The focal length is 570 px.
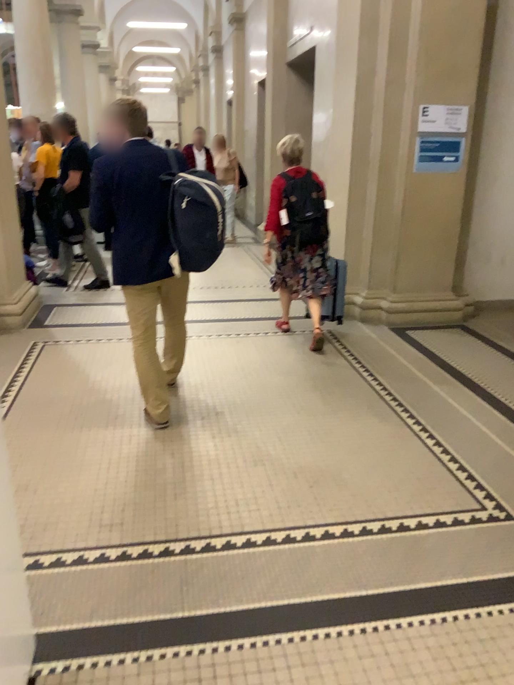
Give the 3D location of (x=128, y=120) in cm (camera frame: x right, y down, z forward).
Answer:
(-66, -112, 289)

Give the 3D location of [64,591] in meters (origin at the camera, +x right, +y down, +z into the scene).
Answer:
(-0.68, 0.88, 2.00)

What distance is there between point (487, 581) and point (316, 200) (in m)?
2.86

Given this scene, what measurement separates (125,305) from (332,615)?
73.6 inches

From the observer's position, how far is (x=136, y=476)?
8.84 feet

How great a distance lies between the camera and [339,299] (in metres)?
4.74

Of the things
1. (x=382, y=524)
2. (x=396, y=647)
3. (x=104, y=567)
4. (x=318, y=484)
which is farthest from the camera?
(x=318, y=484)

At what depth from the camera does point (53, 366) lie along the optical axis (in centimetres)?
402

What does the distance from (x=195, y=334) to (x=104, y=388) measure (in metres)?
1.22

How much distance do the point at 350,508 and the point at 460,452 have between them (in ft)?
2.64

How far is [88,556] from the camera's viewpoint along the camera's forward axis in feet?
7.11

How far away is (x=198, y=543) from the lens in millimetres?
2256

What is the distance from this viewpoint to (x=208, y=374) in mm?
3900

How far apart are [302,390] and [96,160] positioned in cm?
184

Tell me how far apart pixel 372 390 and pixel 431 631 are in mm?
1969

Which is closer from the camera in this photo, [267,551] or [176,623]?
[176,623]

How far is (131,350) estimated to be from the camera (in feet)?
13.2

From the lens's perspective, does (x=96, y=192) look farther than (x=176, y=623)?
Yes

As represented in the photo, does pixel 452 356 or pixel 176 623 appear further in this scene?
pixel 452 356

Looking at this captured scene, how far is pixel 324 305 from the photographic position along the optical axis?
14.7 feet

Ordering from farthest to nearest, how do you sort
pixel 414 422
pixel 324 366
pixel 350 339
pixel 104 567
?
pixel 350 339 > pixel 324 366 > pixel 414 422 > pixel 104 567

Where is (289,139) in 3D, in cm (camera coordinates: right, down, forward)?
(23, -148, 420)

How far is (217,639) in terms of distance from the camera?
1810 mm
